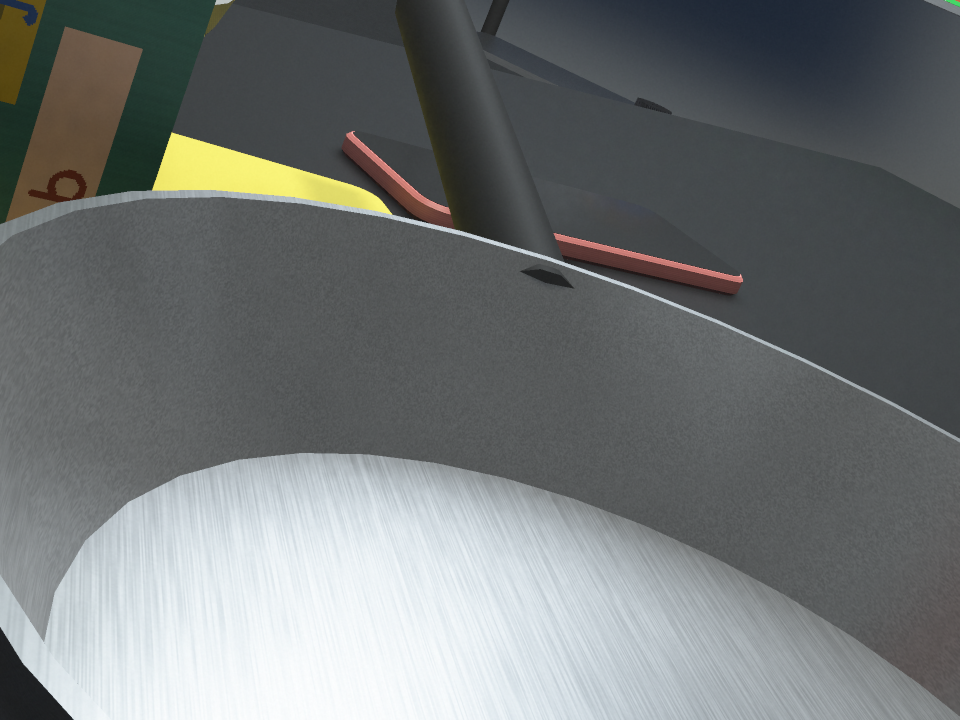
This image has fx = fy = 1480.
the phone @ (568, 212) ↔ point (620, 114) distance: 36.9 centimeters
point (620, 114) z-depth: 90.7 centimeters
Euclidean point (891, 481)–point (949, 485): 1.2 centimeters
the phone @ (568, 212) vs point (949, 485) depth delta: 24.4 centimeters
depth gap point (606, 417) vs point (221, 361): 5.2 centimeters
